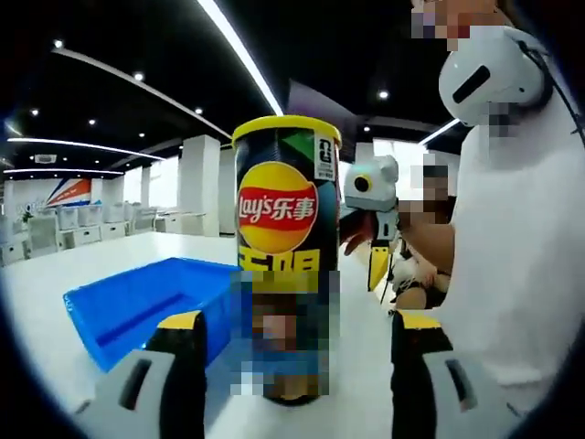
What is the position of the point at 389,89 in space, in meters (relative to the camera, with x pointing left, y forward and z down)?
(-1.487, 2.307, -2.164)

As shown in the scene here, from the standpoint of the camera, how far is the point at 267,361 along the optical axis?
95mm

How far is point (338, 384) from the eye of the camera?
129mm

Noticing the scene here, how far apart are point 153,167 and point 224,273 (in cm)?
642.2

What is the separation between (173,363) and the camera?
0.047 m

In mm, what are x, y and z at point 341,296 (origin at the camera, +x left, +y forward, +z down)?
(-78, 323, 133)

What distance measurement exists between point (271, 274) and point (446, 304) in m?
0.282

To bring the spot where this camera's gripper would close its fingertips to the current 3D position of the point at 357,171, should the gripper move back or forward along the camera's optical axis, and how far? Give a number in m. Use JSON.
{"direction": "forward", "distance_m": 0.132}

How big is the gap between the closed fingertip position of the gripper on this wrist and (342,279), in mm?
305

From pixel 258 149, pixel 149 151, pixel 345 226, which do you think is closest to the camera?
pixel 258 149

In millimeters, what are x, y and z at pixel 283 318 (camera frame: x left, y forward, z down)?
(8, 94, 51)

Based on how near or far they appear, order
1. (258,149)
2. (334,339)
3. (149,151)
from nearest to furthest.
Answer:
(258,149) < (334,339) < (149,151)

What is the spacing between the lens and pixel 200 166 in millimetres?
3745

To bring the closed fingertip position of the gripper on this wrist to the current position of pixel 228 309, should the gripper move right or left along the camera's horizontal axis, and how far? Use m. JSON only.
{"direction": "left", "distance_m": 0.077}

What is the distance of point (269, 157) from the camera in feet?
0.287

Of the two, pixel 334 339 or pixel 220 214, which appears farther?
pixel 220 214

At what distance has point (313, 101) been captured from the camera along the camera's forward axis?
86.7 cm

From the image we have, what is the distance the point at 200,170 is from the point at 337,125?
3654 mm

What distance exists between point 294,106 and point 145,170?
6.254m

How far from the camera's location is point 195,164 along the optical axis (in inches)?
148.05

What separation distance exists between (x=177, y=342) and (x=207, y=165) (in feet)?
14.874

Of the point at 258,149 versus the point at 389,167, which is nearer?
the point at 258,149

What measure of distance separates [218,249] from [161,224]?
238.7 cm

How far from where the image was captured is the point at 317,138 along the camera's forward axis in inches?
3.54

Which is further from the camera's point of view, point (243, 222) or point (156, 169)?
point (156, 169)

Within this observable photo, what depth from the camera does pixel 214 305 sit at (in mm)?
163

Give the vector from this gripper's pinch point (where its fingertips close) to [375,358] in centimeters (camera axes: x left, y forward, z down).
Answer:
(-8.6, 3.4, 9.8)
